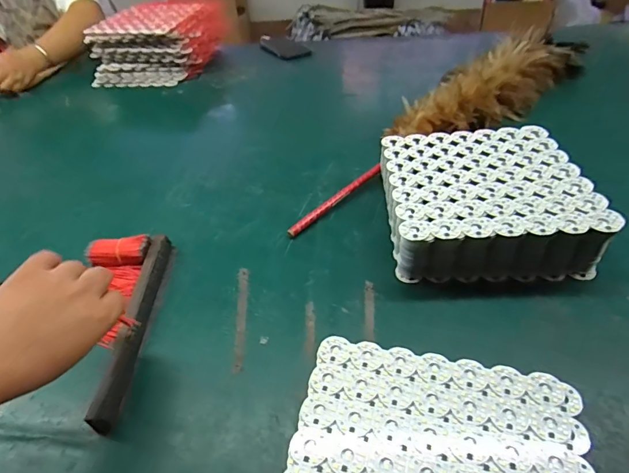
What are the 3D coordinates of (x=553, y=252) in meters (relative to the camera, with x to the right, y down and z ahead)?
(0.253, 0.017, 0.455)

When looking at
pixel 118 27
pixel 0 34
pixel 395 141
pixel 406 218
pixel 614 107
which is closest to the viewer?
pixel 406 218

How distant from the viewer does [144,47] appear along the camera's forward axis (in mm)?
964

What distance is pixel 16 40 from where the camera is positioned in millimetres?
1328

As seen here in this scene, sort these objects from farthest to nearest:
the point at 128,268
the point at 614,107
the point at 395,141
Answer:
the point at 614,107 → the point at 395,141 → the point at 128,268

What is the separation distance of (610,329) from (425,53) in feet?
2.67

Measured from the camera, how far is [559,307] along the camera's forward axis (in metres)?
0.44

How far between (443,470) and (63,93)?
3.741ft

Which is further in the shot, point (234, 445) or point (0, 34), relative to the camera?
point (0, 34)

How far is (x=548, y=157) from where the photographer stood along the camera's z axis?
0.52 m

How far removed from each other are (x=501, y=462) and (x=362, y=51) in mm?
987

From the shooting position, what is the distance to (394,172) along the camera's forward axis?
51.7 cm

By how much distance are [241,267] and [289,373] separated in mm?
157

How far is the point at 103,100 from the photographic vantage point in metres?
1.02

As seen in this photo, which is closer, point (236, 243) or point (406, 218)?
point (406, 218)

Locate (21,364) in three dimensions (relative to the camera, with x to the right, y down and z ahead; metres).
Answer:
(-0.201, 0.088, 0.294)

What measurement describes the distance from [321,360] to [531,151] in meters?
0.37

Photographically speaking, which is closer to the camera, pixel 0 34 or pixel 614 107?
pixel 614 107

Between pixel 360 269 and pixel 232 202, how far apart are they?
0.23 meters

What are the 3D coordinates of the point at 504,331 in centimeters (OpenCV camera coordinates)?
(18.8, 9.4, 42.4)

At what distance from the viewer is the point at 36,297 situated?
31.0 cm

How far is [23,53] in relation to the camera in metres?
1.04

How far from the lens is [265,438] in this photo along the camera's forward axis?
35.9cm
